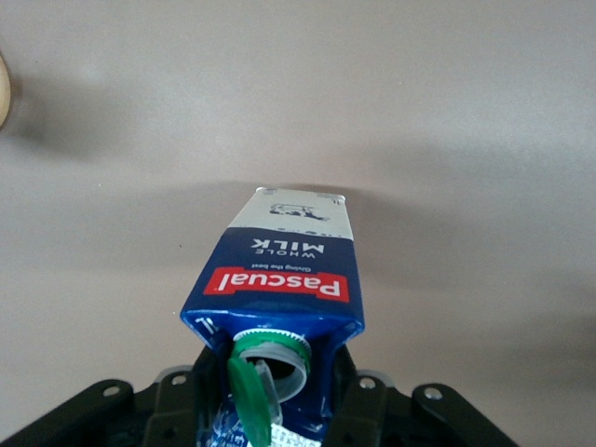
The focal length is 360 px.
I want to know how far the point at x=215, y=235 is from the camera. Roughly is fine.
Approximately 15 inches

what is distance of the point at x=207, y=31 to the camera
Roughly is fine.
Approximately 13 inches

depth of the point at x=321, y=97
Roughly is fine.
Approximately 14 inches

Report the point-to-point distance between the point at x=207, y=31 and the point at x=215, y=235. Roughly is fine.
Approximately 8 inches

